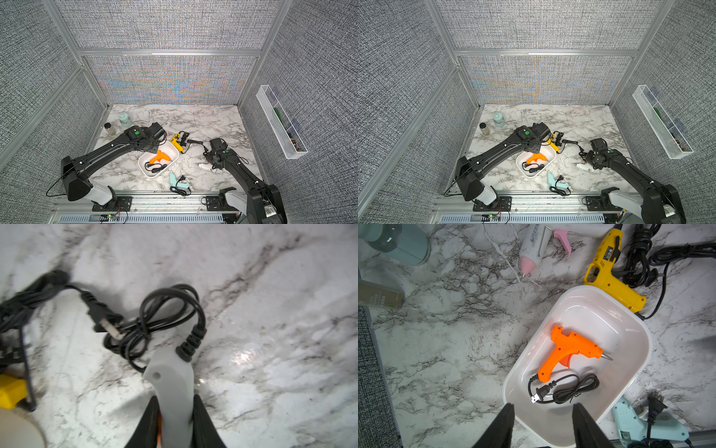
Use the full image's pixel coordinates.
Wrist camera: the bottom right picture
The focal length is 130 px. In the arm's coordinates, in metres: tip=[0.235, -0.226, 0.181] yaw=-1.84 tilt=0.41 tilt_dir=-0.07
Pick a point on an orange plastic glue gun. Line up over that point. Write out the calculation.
Orange plastic glue gun: at (568, 347)
Spot straight below the gripper: (547, 361)
Error right in the picture ≈ 0.040 m
Error up in the picture ≈ 0.025 m
Picture right, in the arm's axes = (cos(yaw), sin(yaw)) = (cos(-1.84), sin(-1.84)) = (-0.266, -0.964)
Picture up, in the arm's axes = (-sin(yaw), cos(yaw)) = (0.964, -0.266)
Move = error right · picture right + error up · picture up = 0.040 · (-0.266, -0.964) + 0.025 · (0.964, -0.266) = (0.013, -0.045) m
Target = tip + move = (0.235, -0.226) + (0.013, -0.045) = (0.248, -0.271) m
Distance to move = √(0.013² + (-0.045)²) = 0.047 m
Lined up before moving (within 0.02 m)? 0.047 ≥ 0.02, so no
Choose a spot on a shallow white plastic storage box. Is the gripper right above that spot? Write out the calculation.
Shallow white plastic storage box: at (600, 317)
Spot straight below the gripper: (547, 361)
Error right in the picture ≈ 0.101 m
Error up in the picture ≈ 0.079 m
Picture right, in the arm's axes = (cos(yaw), sin(yaw)) = (cos(-1.84), sin(-1.84)) = (-0.266, -0.964)
Picture up, in the arm's axes = (-sin(yaw), cos(yaw)) = (0.964, -0.266)
Move = error right · picture right + error up · picture up = 0.101 · (-0.266, -0.964) + 0.079 · (0.964, -0.266) = (0.049, -0.118) m
Target = tip + move = (0.235, -0.226) + (0.049, -0.118) = (0.284, -0.344) m
Distance to move = √(0.049² + (-0.118)²) = 0.128 m
Lined up (within 0.02 m)? 0.128 ≥ 0.02, so no
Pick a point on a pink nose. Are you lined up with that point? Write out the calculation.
Pink nose: at (528, 265)
Spot straight below the gripper: (547, 361)
Error right in the picture ≈ -0.036 m
Error up in the picture ≈ 0.168 m
Picture right, in the arm's axes = (cos(yaw), sin(yaw)) = (cos(-1.84), sin(-1.84)) = (-0.266, -0.964)
Picture up, in the arm's axes = (-sin(yaw), cos(yaw)) = (0.964, -0.266)
Move = error right · picture right + error up · picture up = -0.036 · (-0.266, -0.964) + 0.168 · (0.964, -0.266) = (0.172, -0.010) m
Target = tip + move = (0.235, -0.226) + (0.172, -0.010) = (0.407, -0.236) m
Distance to move = √(0.172² + (-0.010)²) = 0.172 m
Lined up (within 0.02 m)? 0.172 ≥ 0.02, so no
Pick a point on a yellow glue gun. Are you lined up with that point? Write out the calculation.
Yellow glue gun: at (614, 282)
Spot straight below the gripper: (547, 361)
Error right in the picture ≈ 0.114 m
Error up in the picture ≈ 0.132 m
Picture right, in the arm's axes = (cos(yaw), sin(yaw)) = (cos(-1.84), sin(-1.84)) = (-0.266, -0.964)
Picture up, in the arm's axes = (-sin(yaw), cos(yaw)) = (0.964, -0.266)
Move = error right · picture right + error up · picture up = 0.114 · (-0.266, -0.964) + 0.132 · (0.964, -0.266) = (0.097, -0.145) m
Target = tip + move = (0.235, -0.226) + (0.097, -0.145) = (0.332, -0.371) m
Distance to move = √(0.097² + (-0.145)²) = 0.174 m
Lined up (within 0.02 m)? 0.174 ≥ 0.02, so no
